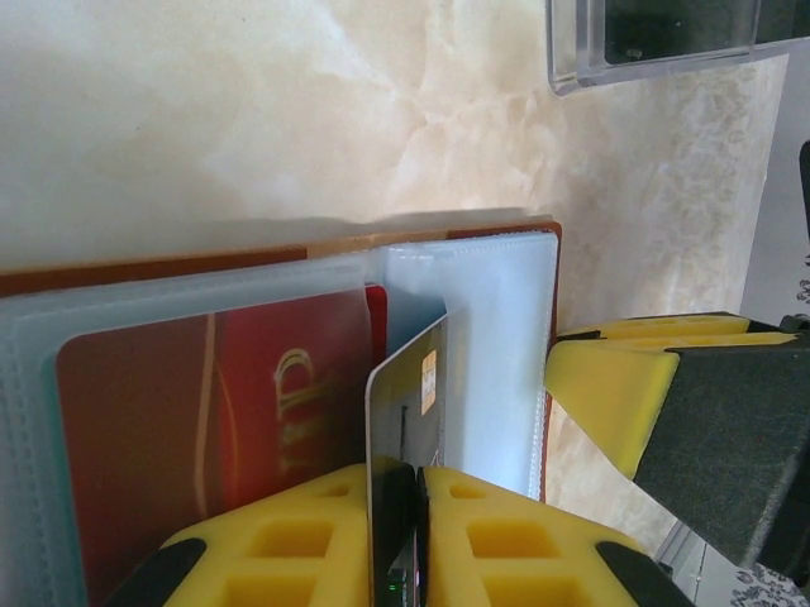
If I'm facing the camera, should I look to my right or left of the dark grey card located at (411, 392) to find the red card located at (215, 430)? Right
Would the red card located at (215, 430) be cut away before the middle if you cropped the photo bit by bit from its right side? No
